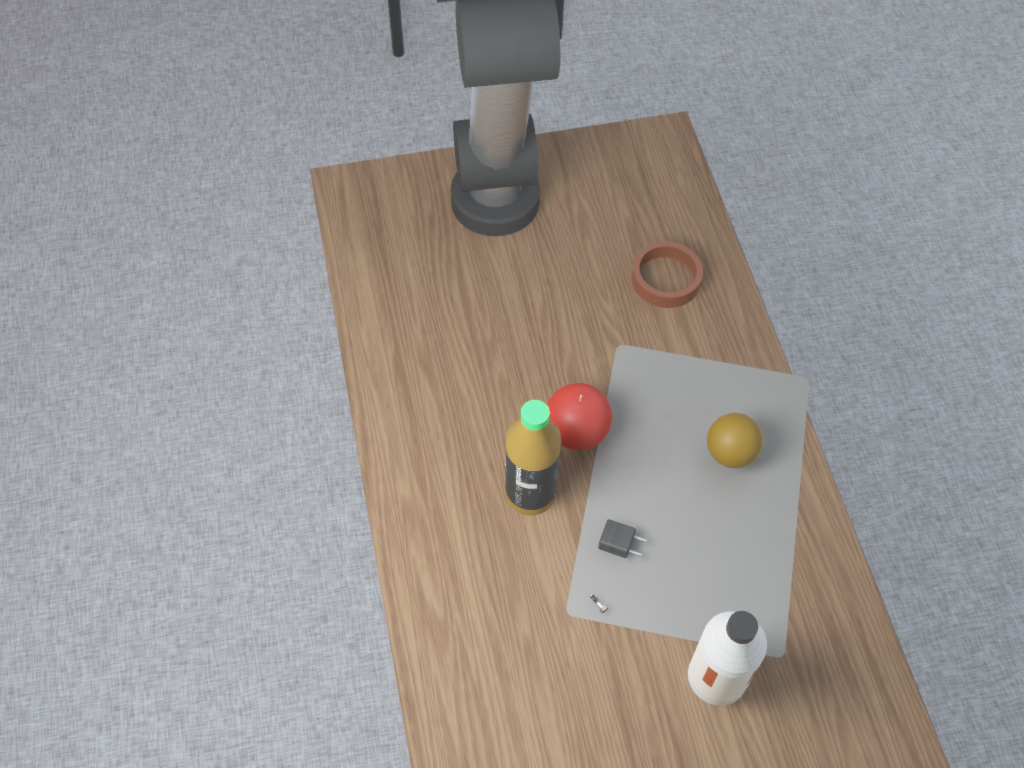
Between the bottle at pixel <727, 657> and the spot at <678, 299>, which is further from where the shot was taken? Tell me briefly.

The farther one is the spot at <678, 299>.

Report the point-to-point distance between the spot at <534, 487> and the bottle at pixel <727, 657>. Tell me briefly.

They're about 0.29 m apart.

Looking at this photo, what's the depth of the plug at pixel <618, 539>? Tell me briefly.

I'd say 1.37 m.

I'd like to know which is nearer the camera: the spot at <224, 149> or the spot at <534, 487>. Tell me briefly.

The spot at <534, 487> sits closer.

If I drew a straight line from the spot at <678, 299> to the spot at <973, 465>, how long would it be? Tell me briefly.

roughly 1.00 m

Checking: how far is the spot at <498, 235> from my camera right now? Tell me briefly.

Estimated at 1.63 m.

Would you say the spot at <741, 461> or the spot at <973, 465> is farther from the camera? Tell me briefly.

the spot at <973, 465>

